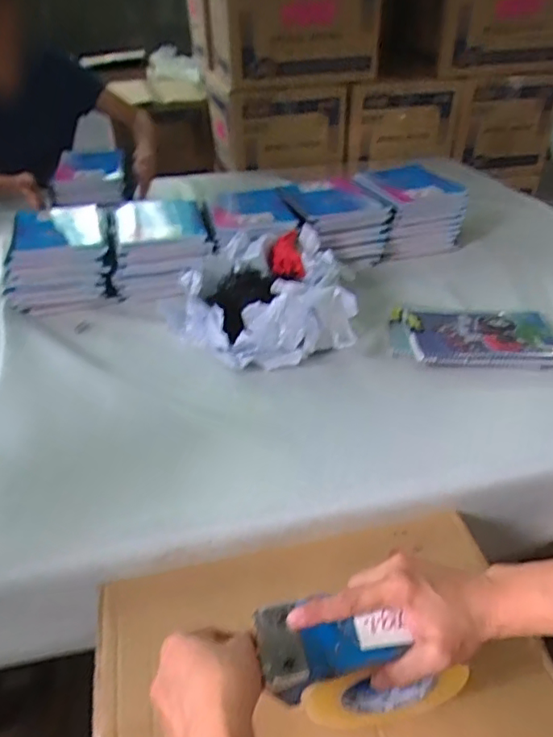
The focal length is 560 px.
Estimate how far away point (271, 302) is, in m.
0.870
